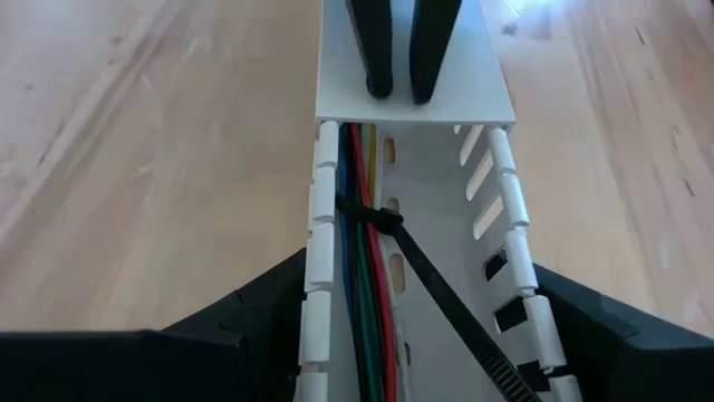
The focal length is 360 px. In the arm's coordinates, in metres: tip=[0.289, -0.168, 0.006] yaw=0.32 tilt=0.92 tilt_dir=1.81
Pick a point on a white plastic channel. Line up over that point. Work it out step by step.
White plastic channel: pixel (446, 168)
Where the gripper would land: (393, 268)
Offset right in the image ≈ 0.022 m
Offset up in the image ≈ 0.040 m
Image right, in the arm's axes = (cos(yaw), sin(yaw)) = (cos(0.32), sin(0.32)) = (0.949, 0.315)
Image up, in the arm's axes = (-sin(yaw), cos(yaw)) = (-0.315, 0.949)
Move = offset right * image right + offset up * image up = 0.022 * (0.949, 0.315) + 0.040 * (-0.315, 0.949) = (0.008, 0.045) m
New position = tip + move = (0.289, -0.168) + (0.008, 0.045) = (0.297, -0.123) m
Distance to move = sqrt(0.008^2 + 0.045^2) = 0.046 m
Already lined up (within 0.02 m)? 0.046 >= 0.02, so no
